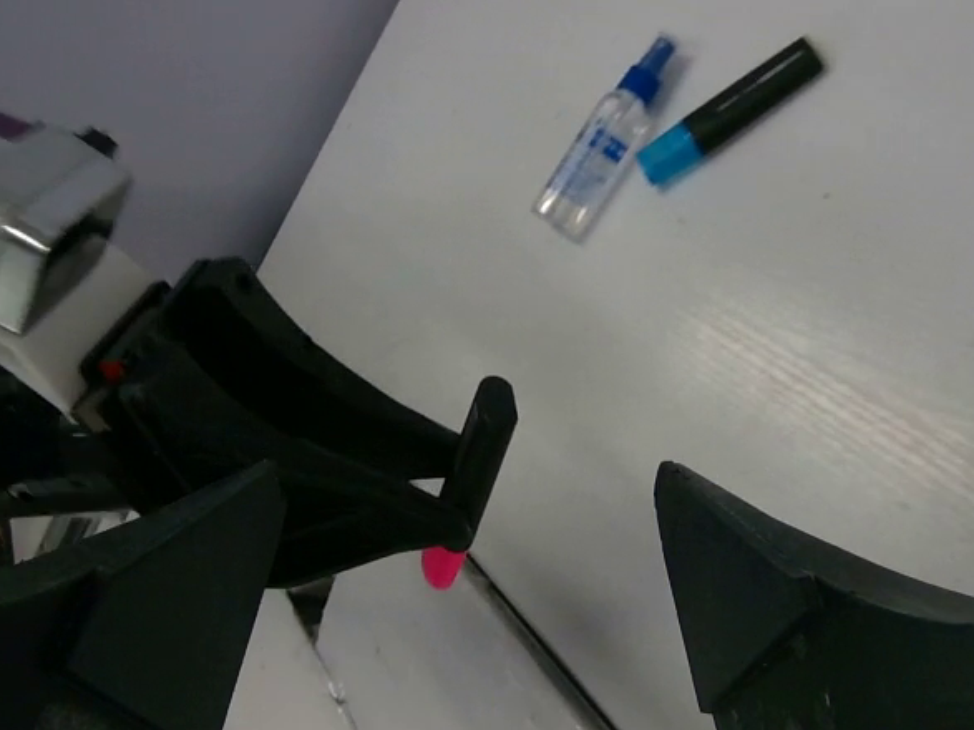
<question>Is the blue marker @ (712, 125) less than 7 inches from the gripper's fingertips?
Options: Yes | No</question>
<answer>No</answer>
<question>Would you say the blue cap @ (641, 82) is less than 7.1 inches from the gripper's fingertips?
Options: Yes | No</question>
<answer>No</answer>
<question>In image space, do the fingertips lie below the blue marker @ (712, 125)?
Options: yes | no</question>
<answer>yes</answer>
